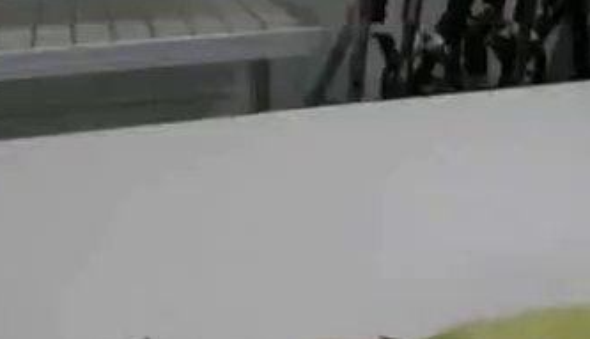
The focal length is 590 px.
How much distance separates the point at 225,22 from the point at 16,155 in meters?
0.615

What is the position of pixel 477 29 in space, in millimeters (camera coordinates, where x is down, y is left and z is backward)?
(-248, -321, -1107)

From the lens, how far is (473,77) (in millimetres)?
1120

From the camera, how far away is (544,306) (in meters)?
0.266

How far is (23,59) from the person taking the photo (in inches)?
30.03

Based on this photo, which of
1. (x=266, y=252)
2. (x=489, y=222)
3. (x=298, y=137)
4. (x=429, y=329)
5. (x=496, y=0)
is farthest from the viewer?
(x=496, y=0)

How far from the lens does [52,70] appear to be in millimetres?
778

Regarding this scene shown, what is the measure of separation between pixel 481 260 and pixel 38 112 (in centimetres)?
102.6

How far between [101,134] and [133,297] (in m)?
0.182

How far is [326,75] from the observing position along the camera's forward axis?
129.9cm

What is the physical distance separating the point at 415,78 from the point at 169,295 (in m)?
0.893

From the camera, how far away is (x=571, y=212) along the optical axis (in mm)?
340

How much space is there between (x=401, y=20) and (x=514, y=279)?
0.862 meters

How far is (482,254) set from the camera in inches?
11.73

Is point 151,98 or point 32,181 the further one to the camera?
point 151,98

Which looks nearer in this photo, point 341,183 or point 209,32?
point 341,183

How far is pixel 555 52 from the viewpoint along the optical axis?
139.2 cm

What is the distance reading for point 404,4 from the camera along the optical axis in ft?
3.514

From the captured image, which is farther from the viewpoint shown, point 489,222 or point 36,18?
point 36,18

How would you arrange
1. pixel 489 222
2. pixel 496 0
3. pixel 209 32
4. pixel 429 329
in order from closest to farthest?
pixel 429 329, pixel 489 222, pixel 209 32, pixel 496 0

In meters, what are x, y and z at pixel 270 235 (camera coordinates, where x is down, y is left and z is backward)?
(0.034, 0.014, -0.302)

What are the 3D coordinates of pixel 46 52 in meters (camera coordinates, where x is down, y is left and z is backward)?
(-0.158, 0.335, -0.770)

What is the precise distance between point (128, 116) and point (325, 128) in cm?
83.8
